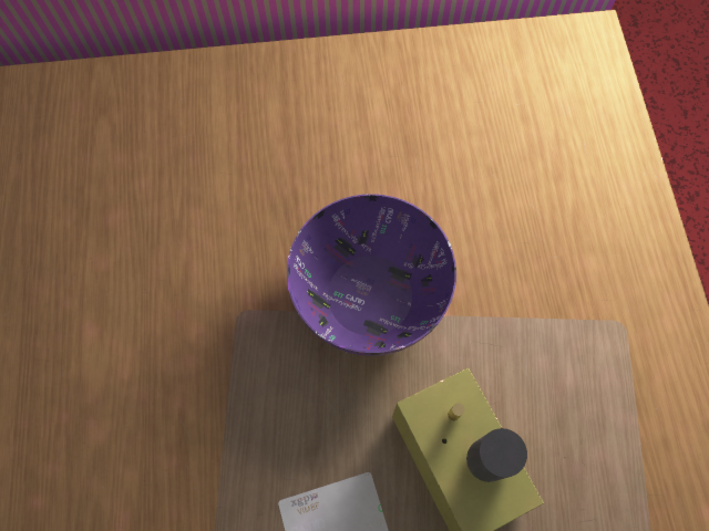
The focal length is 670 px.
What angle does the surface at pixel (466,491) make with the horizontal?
0 deg
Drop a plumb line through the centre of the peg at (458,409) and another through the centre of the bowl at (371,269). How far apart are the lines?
0.14 meters
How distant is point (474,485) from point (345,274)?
0.24 meters
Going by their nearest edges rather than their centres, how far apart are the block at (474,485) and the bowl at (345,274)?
0.04 meters
